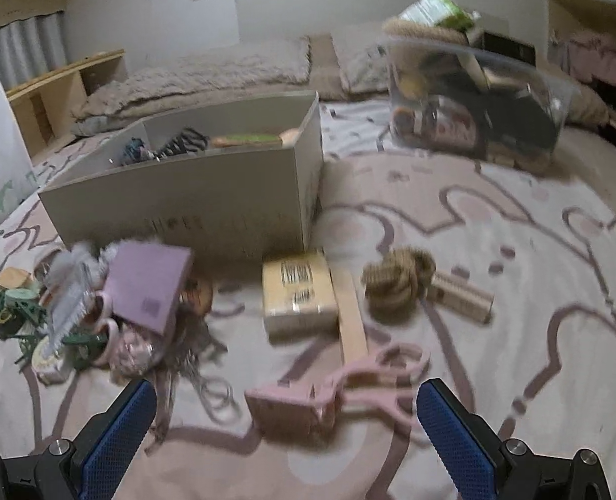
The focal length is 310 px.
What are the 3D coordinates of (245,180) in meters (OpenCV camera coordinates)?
(-0.048, -0.056, 0.237)

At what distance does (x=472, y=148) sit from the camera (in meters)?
0.483

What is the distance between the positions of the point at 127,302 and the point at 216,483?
157 millimetres

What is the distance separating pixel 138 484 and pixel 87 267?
20.8 centimetres

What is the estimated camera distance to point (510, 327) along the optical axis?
0.212 m

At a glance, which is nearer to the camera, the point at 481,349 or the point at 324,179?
the point at 481,349

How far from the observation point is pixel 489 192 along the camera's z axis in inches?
15.49

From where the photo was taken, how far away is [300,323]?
0.219 metres

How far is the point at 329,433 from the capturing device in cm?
16.2

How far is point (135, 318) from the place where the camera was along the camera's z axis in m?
0.207

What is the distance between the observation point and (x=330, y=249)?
303 millimetres

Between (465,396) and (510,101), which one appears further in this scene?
(510,101)

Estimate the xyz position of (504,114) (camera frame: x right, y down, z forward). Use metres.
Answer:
(0.343, -0.249, 0.423)

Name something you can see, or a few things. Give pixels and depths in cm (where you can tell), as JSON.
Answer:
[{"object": "yellow packet", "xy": [298, 293], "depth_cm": 22.5}, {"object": "rope knot", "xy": [398, 276]}, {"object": "pink eyelash curler", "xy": [335, 388], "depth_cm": 16.5}, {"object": "purple card", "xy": [148, 283], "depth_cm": 21.6}, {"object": "beige box", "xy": [196, 204], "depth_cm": 25.3}, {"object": "bedspread", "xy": [510, 298], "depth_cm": 23.7}]

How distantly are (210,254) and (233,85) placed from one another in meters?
0.752

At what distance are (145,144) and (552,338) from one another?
24.58 inches

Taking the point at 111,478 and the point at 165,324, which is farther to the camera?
the point at 165,324

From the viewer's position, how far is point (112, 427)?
66 millimetres
